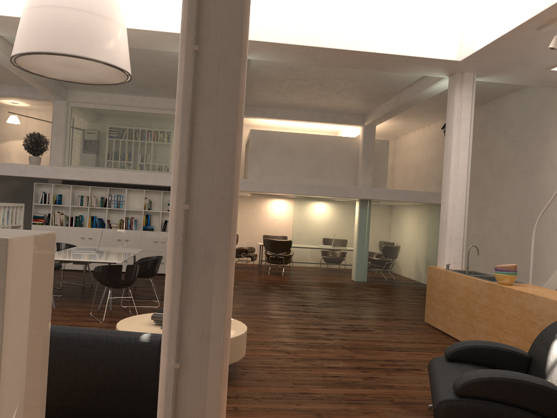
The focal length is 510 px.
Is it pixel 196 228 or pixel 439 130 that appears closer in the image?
pixel 196 228

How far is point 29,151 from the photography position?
616 inches

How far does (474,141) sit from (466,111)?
4.59 meters

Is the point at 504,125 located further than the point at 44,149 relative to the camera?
No

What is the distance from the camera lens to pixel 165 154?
617 inches

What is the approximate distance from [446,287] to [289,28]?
18.0ft

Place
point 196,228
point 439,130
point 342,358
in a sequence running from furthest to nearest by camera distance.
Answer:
1. point 439,130
2. point 342,358
3. point 196,228

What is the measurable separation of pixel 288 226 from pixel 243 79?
16915 mm

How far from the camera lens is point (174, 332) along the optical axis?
3.04 metres

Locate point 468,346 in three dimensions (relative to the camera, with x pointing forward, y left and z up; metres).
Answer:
(5.35, -2.00, -1.44)

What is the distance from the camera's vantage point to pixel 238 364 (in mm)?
6780

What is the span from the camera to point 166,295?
3059 mm

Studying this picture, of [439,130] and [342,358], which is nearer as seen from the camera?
[342,358]

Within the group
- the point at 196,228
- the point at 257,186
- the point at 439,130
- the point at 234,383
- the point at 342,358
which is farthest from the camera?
the point at 439,130

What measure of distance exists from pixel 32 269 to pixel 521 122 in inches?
480

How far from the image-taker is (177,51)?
31.6ft

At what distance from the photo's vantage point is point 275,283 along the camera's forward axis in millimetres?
14685

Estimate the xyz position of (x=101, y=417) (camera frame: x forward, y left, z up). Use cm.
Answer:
(376, 132, -155)

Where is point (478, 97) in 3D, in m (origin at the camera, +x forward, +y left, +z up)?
(13.07, -5.12, 2.87)

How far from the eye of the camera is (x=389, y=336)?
29.4 ft

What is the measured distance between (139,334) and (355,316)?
294 inches

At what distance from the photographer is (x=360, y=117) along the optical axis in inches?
639

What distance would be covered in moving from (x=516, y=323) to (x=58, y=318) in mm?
7359
